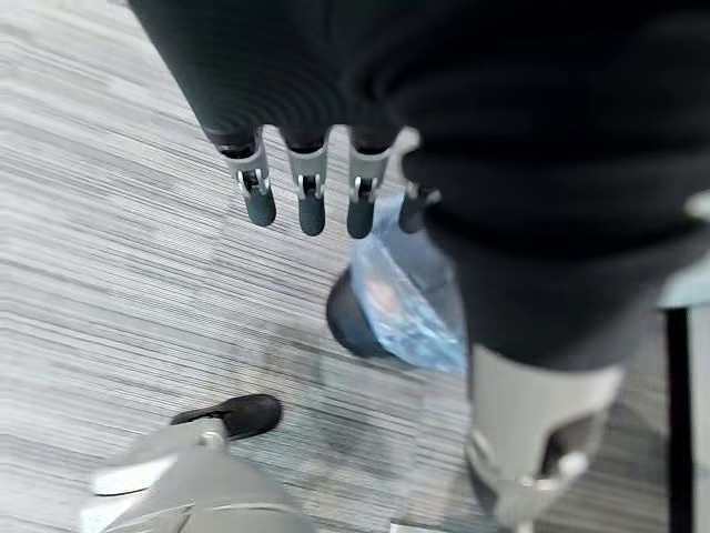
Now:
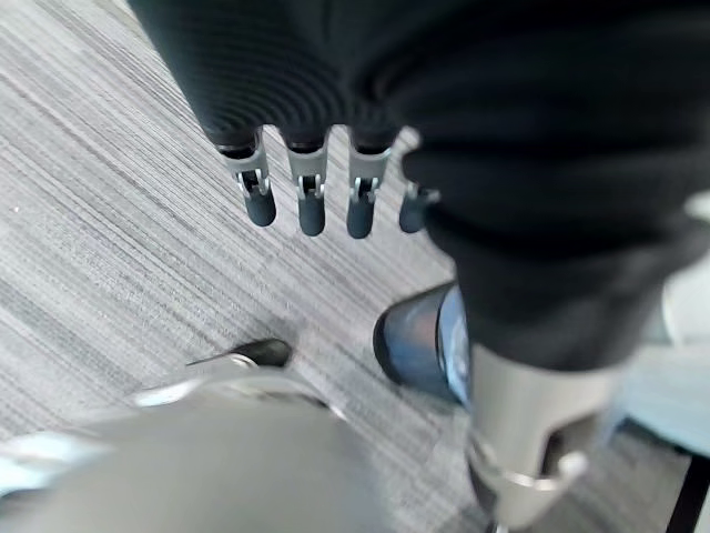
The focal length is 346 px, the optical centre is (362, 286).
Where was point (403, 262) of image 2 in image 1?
[327, 242]
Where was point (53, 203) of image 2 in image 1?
out of view
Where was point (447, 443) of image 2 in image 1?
[436, 392]
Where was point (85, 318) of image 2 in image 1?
[28, 422]
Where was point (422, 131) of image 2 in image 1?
on the gripper
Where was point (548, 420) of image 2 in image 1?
on the gripper
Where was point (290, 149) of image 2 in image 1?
on the gripper
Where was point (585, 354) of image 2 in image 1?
on the gripper
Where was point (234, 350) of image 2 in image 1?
hidden
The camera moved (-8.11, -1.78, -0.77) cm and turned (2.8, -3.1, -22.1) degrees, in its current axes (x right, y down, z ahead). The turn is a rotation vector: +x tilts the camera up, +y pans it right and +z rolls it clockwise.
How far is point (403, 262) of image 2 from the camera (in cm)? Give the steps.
Match in image 1: (327, 242)
Lens distortion: small
Corrected for the turn = (327, 242) rotated by (-2.8, 3.1, 22.1) degrees = (361, 252)
Parallax in x = 361 − 403 = -42 px
Pixels from centre = 361 − 362 = -1 px
Depth = (focal length × move right − pixels from centre × move ahead) / parallax = (346 × (-8.11) − (-1) × (-0.77)) / (-42) = (-2806.06 − 0.77) / (-42) = -2806.83 / (-42) = 66.8 cm
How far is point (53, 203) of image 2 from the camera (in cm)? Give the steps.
Match in image 1: out of view, so can't triangulate
Depth ≈ 53.1 cm
